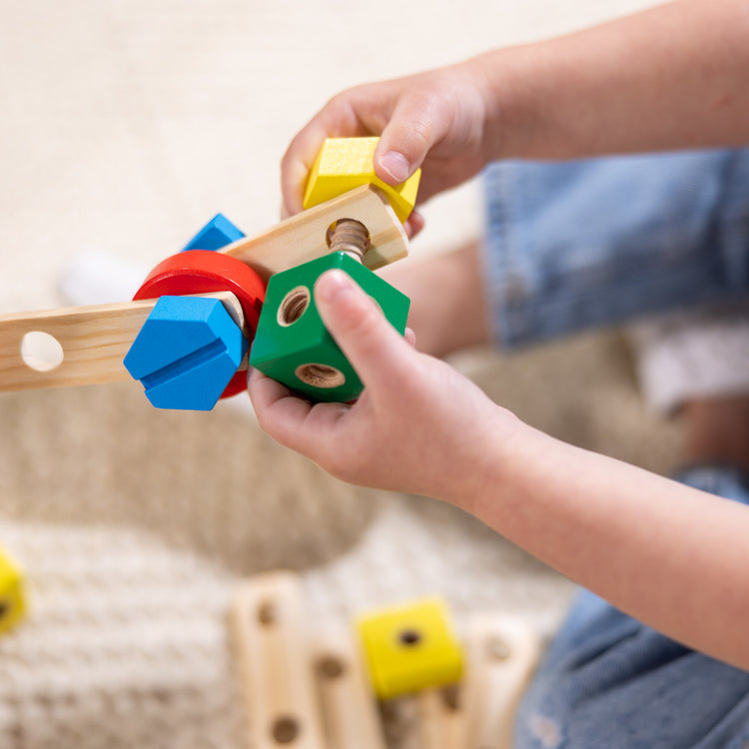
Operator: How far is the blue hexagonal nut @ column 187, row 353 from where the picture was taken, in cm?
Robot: 34.5
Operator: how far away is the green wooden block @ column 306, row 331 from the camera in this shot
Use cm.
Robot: 33.2
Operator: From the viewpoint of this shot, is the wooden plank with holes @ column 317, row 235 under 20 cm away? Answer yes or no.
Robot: No
